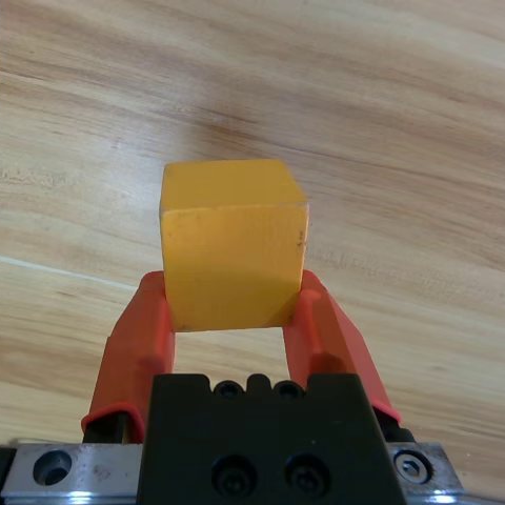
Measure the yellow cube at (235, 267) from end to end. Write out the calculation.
Real size: about 5.4 cm
Edges: (232, 161), (238, 328)
Size in the image = sqrt((238 - 232)^2 + (328 - 161)^2) = 167 px
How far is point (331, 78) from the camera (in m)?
0.189
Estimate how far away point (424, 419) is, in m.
0.282
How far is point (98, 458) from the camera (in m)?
0.078
